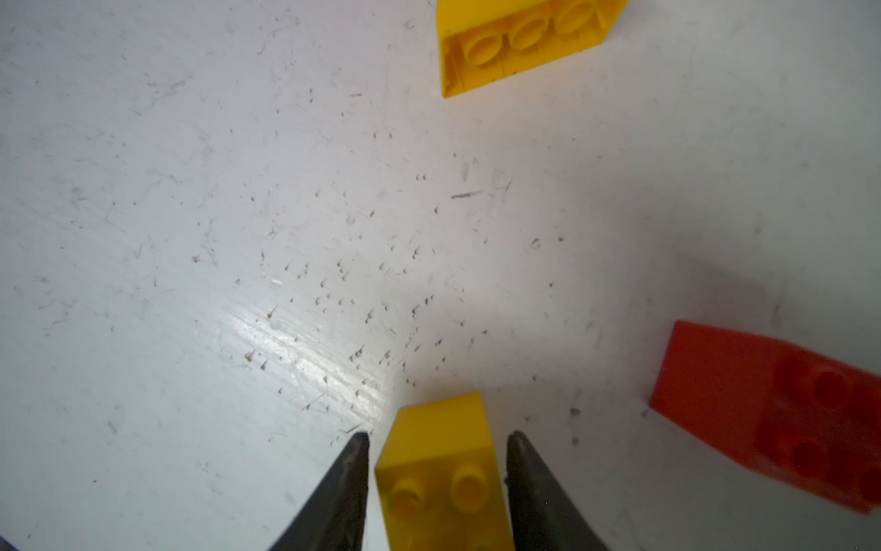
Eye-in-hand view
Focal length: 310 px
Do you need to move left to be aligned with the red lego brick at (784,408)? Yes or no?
No
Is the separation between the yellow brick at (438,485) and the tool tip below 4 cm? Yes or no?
Yes
